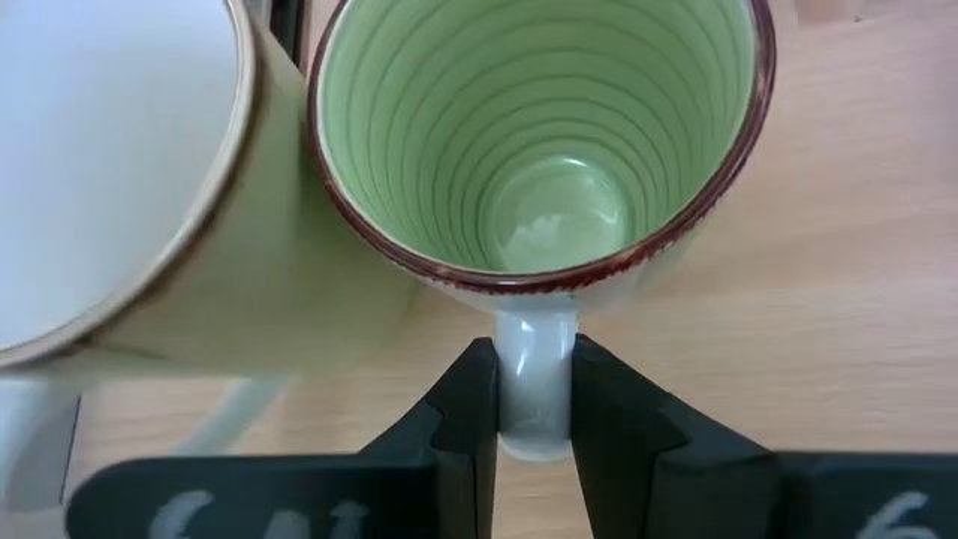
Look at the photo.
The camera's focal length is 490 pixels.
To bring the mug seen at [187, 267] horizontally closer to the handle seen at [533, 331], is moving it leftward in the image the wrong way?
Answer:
yes
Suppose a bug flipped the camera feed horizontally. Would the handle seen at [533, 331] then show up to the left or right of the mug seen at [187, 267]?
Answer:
left
